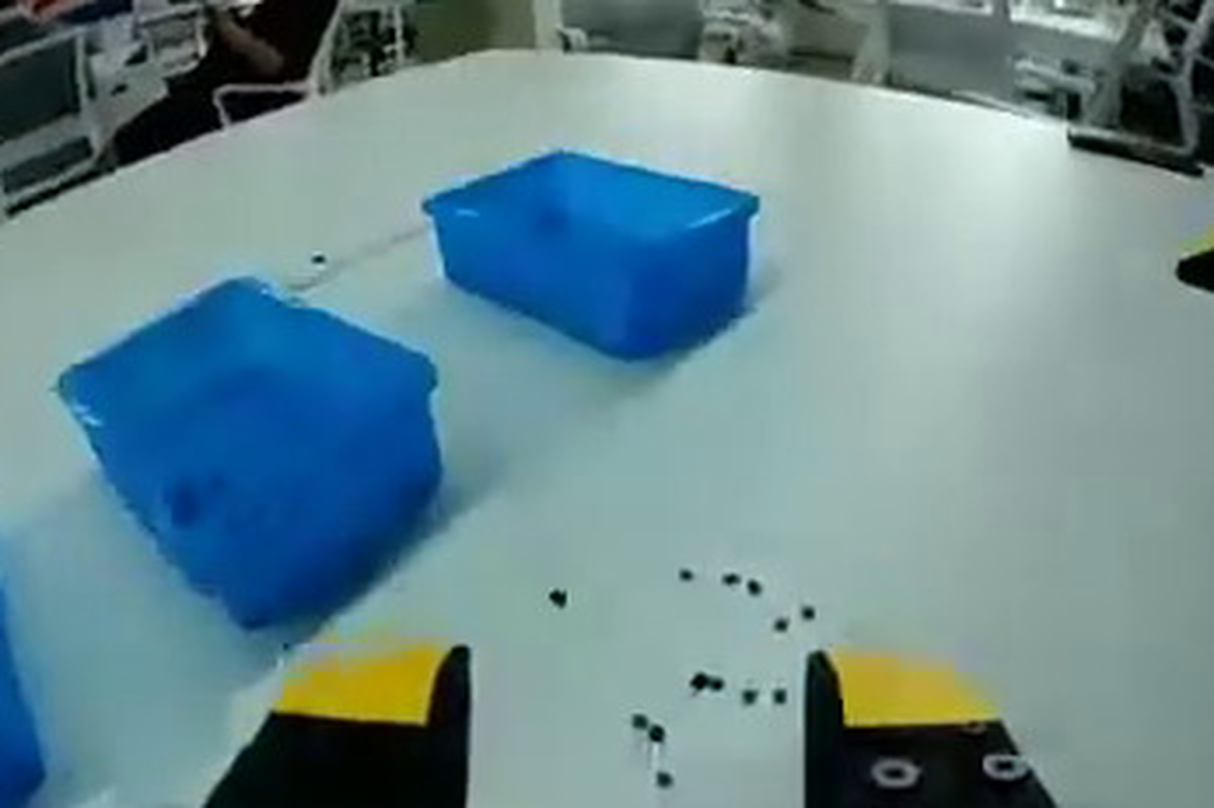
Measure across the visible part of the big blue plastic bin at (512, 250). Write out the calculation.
Physical size ≈ 18.2 cm
Edges: (432, 217), (743, 288)
Size in pixels = √((743 − 432)² + (288 − 217)²) = 319 px
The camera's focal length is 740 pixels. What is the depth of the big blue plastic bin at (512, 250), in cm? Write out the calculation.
Depth = focal length × physical size ÷ size in pixels = 740 × 18.2 ÷ 319 = 42.2 cm
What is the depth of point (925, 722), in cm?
7.7
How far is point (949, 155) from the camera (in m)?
0.635
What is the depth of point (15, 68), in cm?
166.8
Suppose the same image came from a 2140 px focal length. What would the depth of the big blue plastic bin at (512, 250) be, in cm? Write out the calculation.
Depth = focal length × physical size ÷ size in pixels = 2140 × 18.2 ÷ 319 = 122.1 cm
